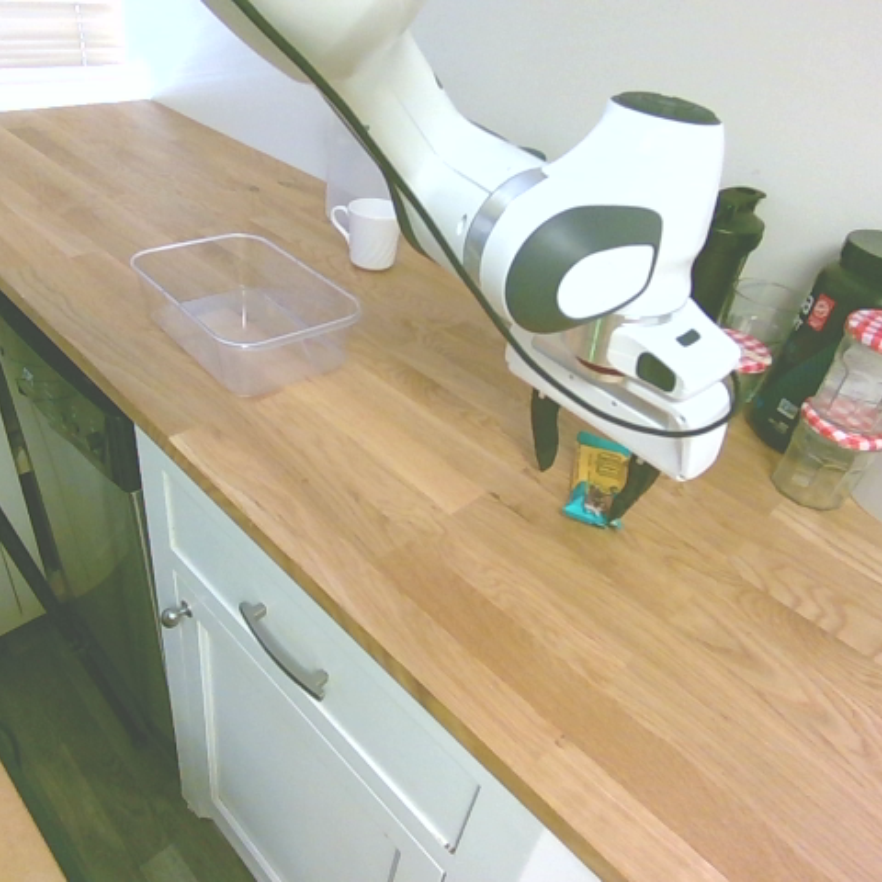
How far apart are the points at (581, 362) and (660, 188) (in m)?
0.156
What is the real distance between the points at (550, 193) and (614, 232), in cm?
4.4
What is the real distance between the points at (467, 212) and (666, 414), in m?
0.215
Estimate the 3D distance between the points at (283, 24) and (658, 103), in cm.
25.1
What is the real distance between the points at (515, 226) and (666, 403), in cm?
18.3
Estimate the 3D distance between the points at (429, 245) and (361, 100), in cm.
11.2
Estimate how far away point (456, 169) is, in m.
0.468
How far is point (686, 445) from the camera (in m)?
0.513
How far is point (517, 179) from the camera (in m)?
0.434
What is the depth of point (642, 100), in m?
0.426
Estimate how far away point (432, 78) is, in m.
0.439
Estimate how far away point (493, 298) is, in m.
0.444
